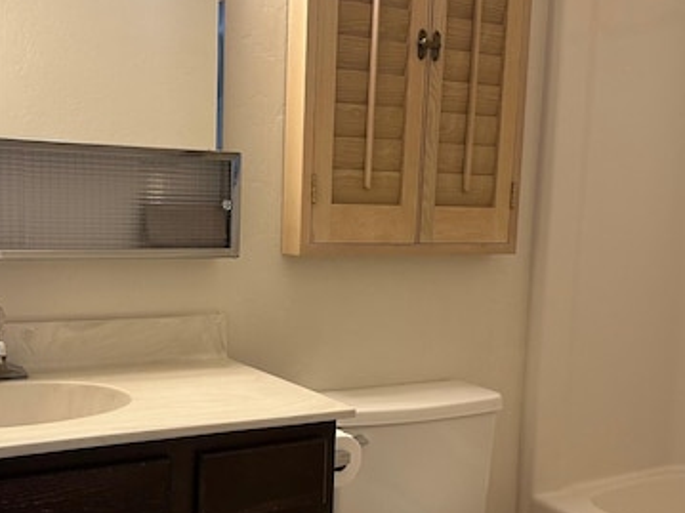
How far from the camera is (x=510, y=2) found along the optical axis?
7.27 ft

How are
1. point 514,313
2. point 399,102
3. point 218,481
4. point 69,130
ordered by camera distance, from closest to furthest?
point 218,481, point 69,130, point 399,102, point 514,313

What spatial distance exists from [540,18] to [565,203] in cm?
52

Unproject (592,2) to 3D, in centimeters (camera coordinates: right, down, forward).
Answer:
(70, -71, 248)

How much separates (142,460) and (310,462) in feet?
1.10

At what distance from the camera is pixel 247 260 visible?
197 centimetres

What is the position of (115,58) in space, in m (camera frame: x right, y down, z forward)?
(-0.48, -0.42, 1.75)

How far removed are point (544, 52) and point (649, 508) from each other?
4.69ft

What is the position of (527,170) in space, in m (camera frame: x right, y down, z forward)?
(0.52, -0.24, 2.45)

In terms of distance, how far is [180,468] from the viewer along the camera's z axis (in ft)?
4.57

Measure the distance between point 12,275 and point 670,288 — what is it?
80.8 inches

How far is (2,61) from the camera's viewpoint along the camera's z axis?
1614mm

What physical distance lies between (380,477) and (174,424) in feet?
2.32

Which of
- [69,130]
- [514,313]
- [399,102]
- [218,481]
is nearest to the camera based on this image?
[218,481]

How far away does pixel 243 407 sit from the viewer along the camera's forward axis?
1518mm

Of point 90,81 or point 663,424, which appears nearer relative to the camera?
point 90,81

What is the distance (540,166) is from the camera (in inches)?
96.8

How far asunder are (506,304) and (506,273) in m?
0.09

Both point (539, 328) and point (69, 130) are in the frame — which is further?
point (539, 328)

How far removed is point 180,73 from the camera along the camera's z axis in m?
1.83

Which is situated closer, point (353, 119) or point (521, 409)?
point (353, 119)

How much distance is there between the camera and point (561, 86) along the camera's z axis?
2.43 meters

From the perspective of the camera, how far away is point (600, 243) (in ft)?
8.49
